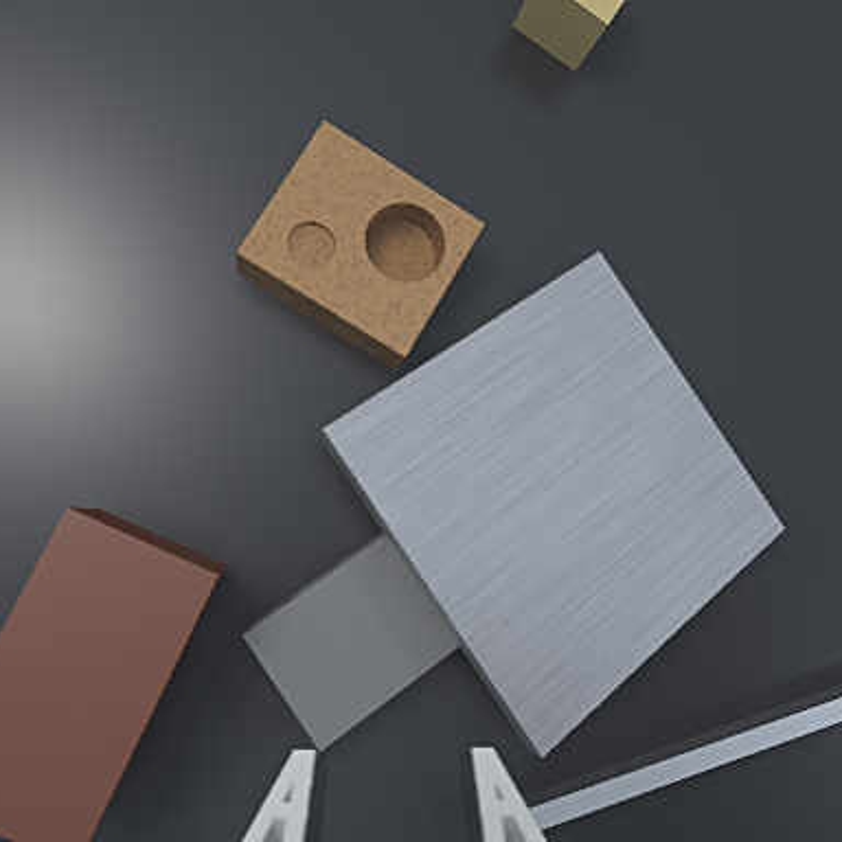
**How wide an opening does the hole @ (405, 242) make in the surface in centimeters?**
3.2

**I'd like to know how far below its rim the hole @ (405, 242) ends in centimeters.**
1.8

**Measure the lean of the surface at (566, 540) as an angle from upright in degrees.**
81

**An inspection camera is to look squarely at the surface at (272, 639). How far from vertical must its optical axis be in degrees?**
0

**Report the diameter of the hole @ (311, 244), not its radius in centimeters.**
1.9

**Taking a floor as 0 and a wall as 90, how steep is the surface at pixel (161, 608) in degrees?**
0

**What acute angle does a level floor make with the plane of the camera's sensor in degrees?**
13

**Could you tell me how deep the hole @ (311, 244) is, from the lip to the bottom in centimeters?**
0.4

